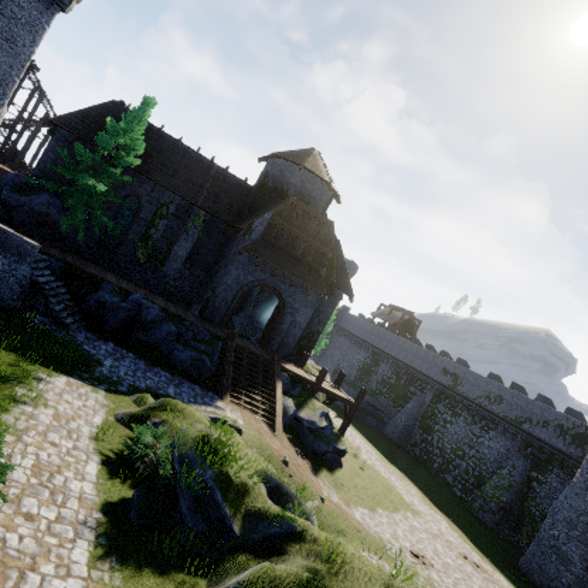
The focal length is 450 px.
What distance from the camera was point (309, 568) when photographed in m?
8.19

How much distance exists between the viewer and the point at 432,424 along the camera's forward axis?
47266 mm

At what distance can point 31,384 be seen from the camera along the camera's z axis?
12.1 m

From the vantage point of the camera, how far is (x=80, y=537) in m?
7.36

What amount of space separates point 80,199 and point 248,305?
18172 mm

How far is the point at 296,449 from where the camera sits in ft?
73.6

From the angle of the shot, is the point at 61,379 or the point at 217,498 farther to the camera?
the point at 61,379

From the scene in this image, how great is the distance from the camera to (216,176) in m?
29.3

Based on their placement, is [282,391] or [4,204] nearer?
[4,204]

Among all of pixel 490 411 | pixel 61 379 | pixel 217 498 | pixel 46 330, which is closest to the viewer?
pixel 217 498

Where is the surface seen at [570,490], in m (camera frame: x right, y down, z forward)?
(17.33, 12.37, 30.36)

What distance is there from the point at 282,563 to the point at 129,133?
22283 millimetres

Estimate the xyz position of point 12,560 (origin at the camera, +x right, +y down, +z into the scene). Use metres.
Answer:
(-3.91, 3.66, 6.15)

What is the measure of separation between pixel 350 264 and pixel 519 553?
1655 inches

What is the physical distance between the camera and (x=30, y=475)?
8.21 m

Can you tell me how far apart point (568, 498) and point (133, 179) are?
33.5m

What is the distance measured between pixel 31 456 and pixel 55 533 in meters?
2.26

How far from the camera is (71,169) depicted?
76.1ft

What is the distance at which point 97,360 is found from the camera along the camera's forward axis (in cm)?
1703

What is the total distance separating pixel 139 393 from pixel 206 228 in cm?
1464

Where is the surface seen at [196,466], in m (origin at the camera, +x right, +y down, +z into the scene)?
(-2.05, 3.54, 9.36)

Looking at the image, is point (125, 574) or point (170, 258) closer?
point (125, 574)

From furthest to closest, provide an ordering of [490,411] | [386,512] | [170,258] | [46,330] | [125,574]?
[490,411]
[170,258]
[386,512]
[46,330]
[125,574]
